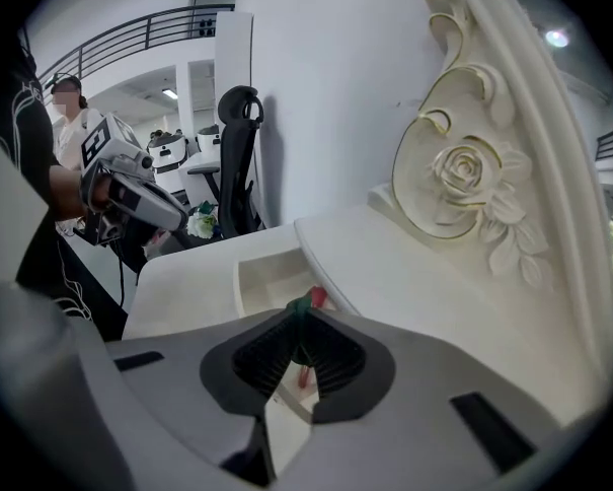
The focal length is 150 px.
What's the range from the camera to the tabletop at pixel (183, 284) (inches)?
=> 8.1 inches.
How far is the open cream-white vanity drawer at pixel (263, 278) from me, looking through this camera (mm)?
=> The open cream-white vanity drawer at pixel (263, 278) sits about 196 millimetres away.
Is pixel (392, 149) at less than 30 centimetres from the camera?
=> yes
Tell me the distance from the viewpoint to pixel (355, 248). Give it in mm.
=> Somewhere near 157 millimetres.
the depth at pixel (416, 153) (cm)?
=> Roughly 13.5 centimetres from the viewpoint.
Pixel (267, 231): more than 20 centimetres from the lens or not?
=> yes
